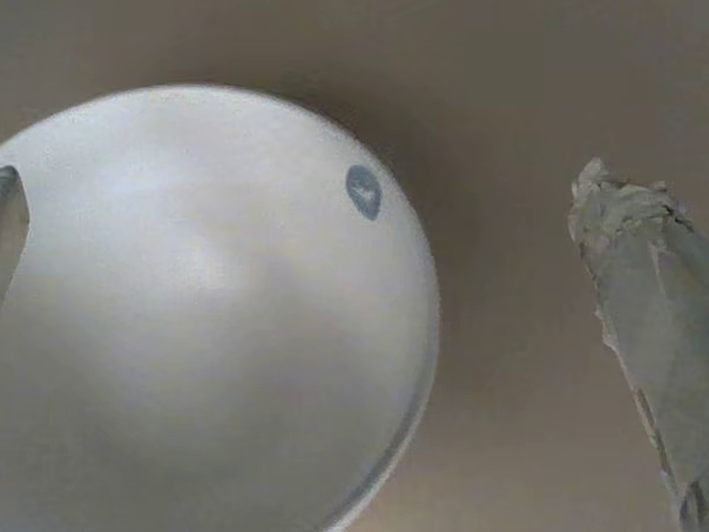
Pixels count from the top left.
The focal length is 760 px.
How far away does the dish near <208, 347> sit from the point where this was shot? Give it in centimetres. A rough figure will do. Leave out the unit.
20
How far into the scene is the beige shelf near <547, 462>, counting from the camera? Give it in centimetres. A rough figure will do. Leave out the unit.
20
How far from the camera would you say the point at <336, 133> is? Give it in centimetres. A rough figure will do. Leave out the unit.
19
